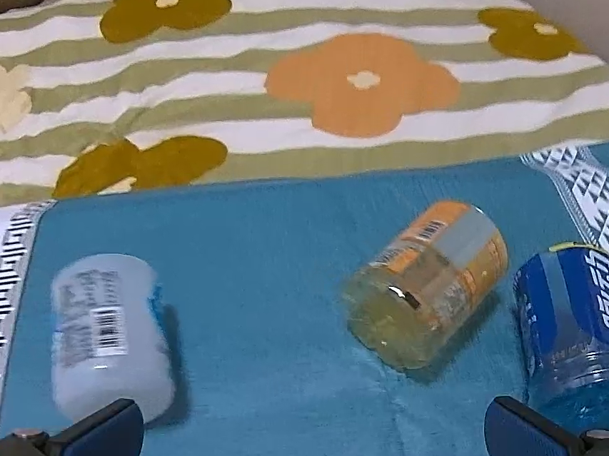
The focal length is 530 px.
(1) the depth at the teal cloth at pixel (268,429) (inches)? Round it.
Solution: It's roughly 10 in from the lens.
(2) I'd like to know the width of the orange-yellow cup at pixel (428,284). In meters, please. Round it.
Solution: Around 0.06 m, I'd say.
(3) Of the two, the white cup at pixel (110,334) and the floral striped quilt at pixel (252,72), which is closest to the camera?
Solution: the white cup
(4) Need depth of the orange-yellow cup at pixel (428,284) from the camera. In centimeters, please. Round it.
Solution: About 25 cm.
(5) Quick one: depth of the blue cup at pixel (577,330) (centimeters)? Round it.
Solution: I'd say 23 cm.
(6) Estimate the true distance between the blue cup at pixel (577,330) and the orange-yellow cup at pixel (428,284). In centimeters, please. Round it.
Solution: I get 8 cm.
